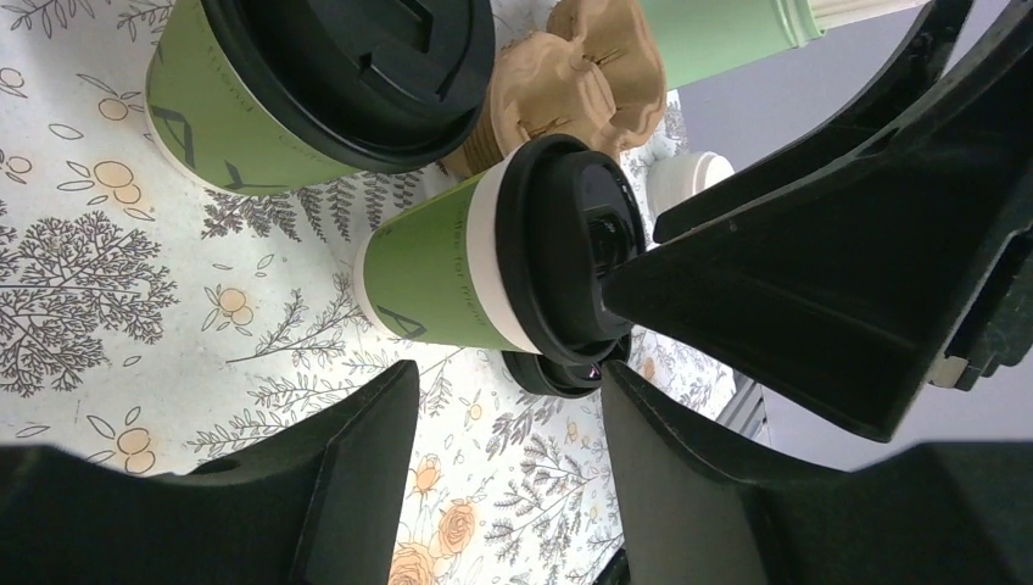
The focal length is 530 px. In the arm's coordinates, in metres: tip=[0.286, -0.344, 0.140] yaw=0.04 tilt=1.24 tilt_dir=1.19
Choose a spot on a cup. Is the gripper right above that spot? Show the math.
Cup: at (310, 90)
Spot straight below the gripper: (293, 371)
Error right in the picture ≈ -0.057 m (measured in the arm's xy plane; from this camera angle, the point appears right of the landing spot)
Error up in the picture ≈ 0.066 m
Picture right, in the arm's axes = (cos(yaw), sin(yaw)) = (cos(0.04), sin(0.04)) = (0.999, 0.040)
Picture up, in the arm's axes = (-sin(yaw), cos(yaw)) = (-0.040, 0.999)
Move = error right × picture right + error up × picture up = -0.057 × (0.999, 0.040) + 0.066 × (-0.040, 0.999) = (-0.060, 0.064) m
Target = tip + move = (0.286, -0.344) + (-0.060, 0.064) = (0.226, -0.280) m
Distance to move = √((-0.060)² + 0.064²) = 0.088 m
Lined up (within 0.02 m)? 0.088 ≥ 0.02, so no
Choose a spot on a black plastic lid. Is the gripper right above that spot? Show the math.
Black plastic lid: at (367, 70)
Spot straight below the gripper: (293, 371)
Error right in the picture ≈ -0.052 m (measured in the arm's xy plane; from this camera angle, the point appears right of the landing spot)
Error up in the picture ≈ 0.067 m
Picture right, in the arm's axes = (cos(yaw), sin(yaw)) = (cos(0.04), sin(0.04)) = (0.999, 0.040)
Picture up, in the arm's axes = (-sin(yaw), cos(yaw)) = (-0.040, 0.999)
Move = error right × picture right + error up × picture up = -0.052 × (0.999, 0.040) + 0.067 × (-0.040, 0.999) = (-0.055, 0.065) m
Target = tip + move = (0.286, -0.344) + (-0.055, 0.065) = (0.231, -0.279) m
Distance to move = √((-0.055)² + 0.065²) = 0.085 m
Lined up (within 0.02 m)? 0.085 ≥ 0.02, so no
